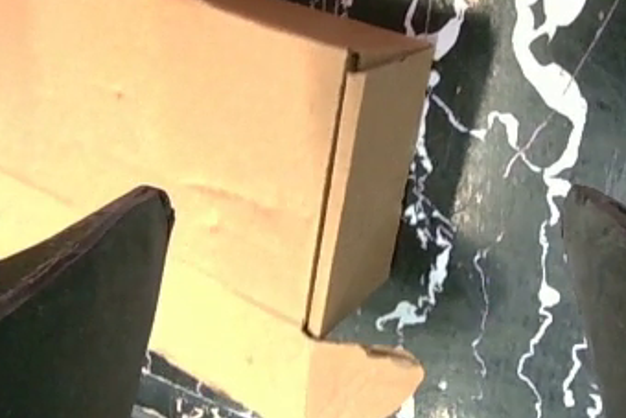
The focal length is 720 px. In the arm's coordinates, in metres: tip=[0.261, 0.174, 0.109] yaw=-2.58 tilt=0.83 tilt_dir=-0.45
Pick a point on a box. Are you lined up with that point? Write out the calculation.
Box: at (113, 70)
Where the gripper would land if lowered straight down: (523, 124)
Error right in the image ~ -0.125 m
Error up in the image ~ 0.017 m
Image right, in the arm's axes = (cos(yaw), sin(yaw)) = (cos(-2.58), sin(-2.58)) = (-0.846, -0.533)
Image up, in the arm's axes = (-sin(yaw), cos(yaw)) = (0.533, -0.846)
Move = error right * image right + error up * image up = -0.125 * (-0.846, -0.533) + 0.017 * (0.533, -0.846) = (0.115, 0.052) m
New position = tip + move = (0.261, 0.174) + (0.115, 0.052) = (0.376, 0.226) m
Length of the move = sqrt(0.115**2 + 0.052**2) = 0.126 m
Lined up (within 0.02 m)? 0.126 >= 0.02, so no
